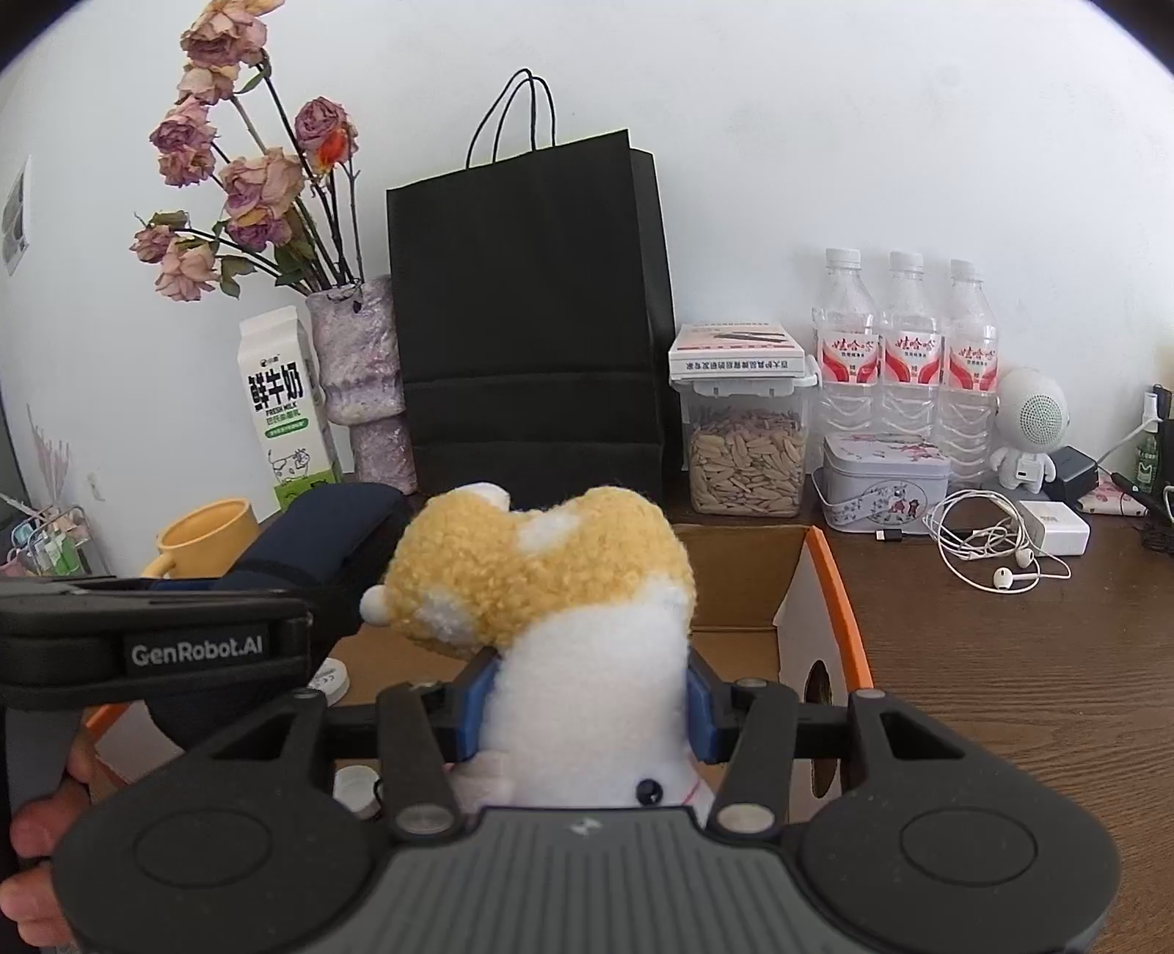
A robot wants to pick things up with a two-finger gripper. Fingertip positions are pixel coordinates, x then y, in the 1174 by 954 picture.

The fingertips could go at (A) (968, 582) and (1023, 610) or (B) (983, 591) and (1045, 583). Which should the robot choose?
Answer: B

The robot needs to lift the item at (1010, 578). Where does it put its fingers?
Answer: [[980, 580], [1043, 586]]

